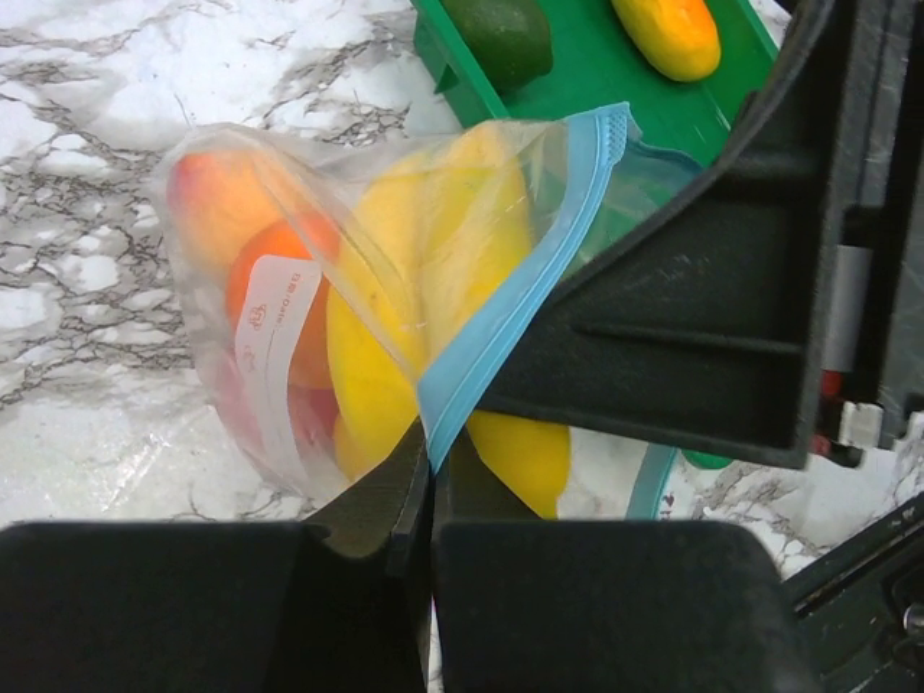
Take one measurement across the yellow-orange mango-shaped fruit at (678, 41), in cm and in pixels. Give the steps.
Actual size ≈ 6.6 cm
Edges: (633, 41), (719, 41)
Apparent size = 719 − 633 = 86 px
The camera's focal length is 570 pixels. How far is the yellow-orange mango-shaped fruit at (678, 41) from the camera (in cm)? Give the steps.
Distance from the camera = focal length × actual size ÷ apparent size = 570 × 6.6 ÷ 86 = 43.7 cm
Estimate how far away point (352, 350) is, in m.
0.158
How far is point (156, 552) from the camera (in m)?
0.032
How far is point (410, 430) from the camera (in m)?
0.129
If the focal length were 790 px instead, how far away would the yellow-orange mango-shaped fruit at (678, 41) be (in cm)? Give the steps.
Distance from the camera = focal length × actual size ÷ apparent size = 790 × 6.6 ÷ 86 = 60.6 cm
